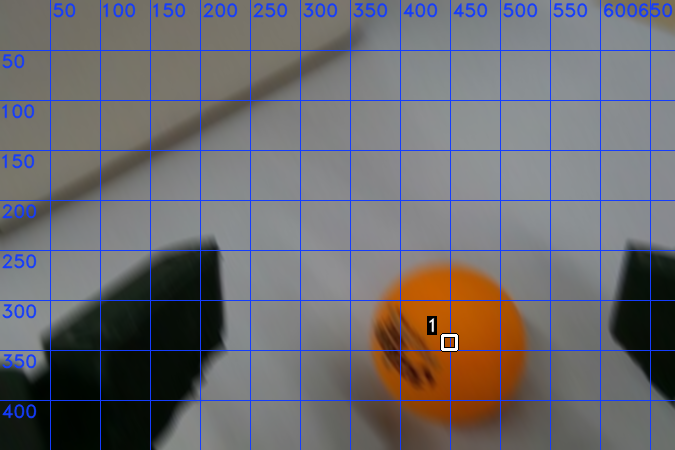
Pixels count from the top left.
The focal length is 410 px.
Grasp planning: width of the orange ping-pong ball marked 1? Somewhere near 1.5 inches.
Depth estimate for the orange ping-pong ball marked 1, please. 3.6 inches from the camera.
